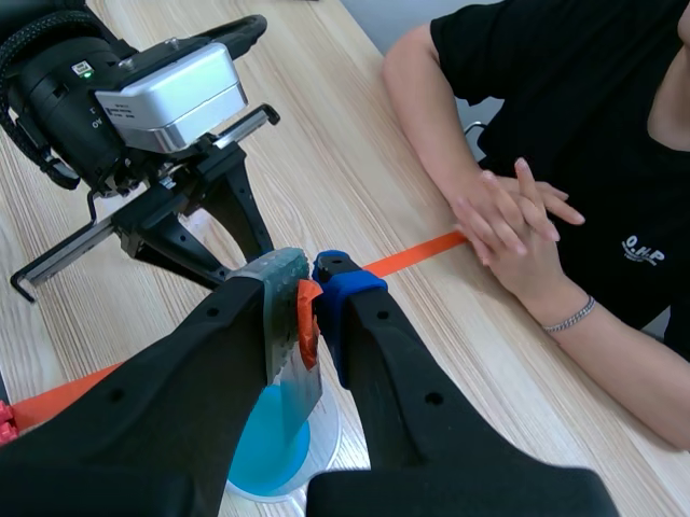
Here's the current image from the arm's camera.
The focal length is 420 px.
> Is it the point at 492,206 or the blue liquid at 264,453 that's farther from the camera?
point at 492,206
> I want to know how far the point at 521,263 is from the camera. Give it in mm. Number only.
483
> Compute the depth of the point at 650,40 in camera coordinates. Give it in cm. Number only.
46.9
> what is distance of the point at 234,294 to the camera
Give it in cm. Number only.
9.4
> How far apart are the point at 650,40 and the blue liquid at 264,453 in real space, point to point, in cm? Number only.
58.6
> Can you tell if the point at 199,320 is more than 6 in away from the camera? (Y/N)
N
